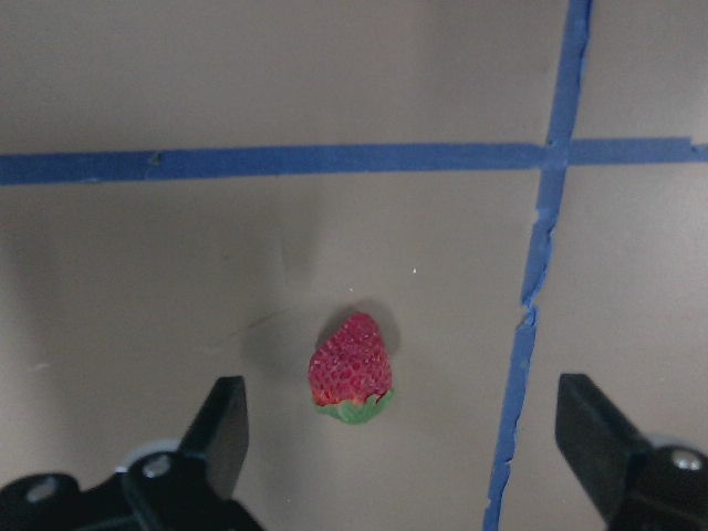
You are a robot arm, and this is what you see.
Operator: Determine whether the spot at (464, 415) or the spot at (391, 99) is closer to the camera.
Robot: spot at (391, 99)
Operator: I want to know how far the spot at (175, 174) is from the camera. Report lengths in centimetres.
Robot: 16.7
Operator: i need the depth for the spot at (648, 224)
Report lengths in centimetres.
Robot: 20.5
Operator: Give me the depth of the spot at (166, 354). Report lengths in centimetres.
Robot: 19.3
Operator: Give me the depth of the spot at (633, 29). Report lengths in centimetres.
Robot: 17.3
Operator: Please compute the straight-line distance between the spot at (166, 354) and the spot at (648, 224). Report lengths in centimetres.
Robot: 19.4
